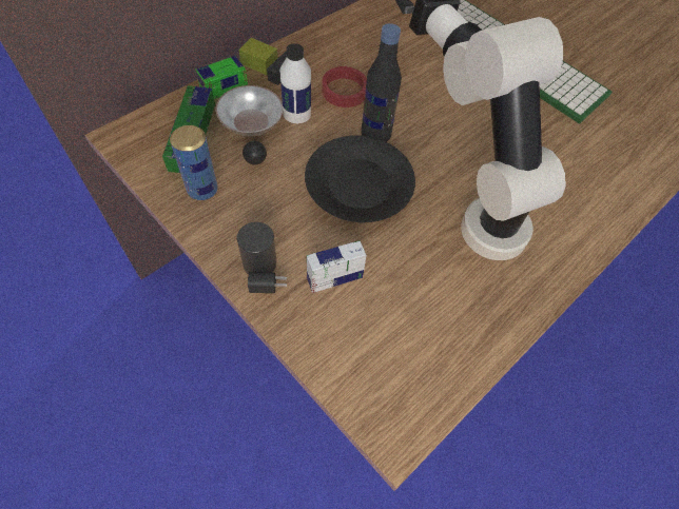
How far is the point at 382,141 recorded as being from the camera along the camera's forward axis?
0.99 metres

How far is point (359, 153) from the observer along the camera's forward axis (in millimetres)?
993

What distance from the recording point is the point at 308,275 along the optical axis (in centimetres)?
83.6

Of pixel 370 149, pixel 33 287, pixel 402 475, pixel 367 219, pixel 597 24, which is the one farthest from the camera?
pixel 33 287

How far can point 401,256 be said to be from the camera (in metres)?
0.89

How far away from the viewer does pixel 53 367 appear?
66.17 inches

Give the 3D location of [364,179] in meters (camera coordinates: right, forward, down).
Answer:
(0.046, 0.967, -0.137)

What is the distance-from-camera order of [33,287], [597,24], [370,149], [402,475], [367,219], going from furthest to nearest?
[33,287]
[597,24]
[370,149]
[367,219]
[402,475]

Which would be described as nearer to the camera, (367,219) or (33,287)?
(367,219)

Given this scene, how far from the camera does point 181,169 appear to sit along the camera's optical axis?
86.3 cm

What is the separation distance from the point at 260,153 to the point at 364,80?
0.28 m

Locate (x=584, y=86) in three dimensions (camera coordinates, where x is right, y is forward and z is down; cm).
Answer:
(52.7, 110.8, -36.0)

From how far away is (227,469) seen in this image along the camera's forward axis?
1.55 meters

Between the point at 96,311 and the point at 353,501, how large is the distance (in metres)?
1.01

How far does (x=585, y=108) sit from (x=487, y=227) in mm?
424

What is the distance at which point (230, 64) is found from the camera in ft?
3.42

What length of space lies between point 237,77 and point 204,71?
0.207 feet

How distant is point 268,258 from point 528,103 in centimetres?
44.1

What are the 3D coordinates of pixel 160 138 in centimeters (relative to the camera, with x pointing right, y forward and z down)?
(-32.8, 99.9, -21.4)

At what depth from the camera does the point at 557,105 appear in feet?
3.56

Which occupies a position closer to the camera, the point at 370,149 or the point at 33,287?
the point at 370,149

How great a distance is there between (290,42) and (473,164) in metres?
0.49

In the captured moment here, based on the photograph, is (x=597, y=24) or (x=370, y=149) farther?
(x=597, y=24)
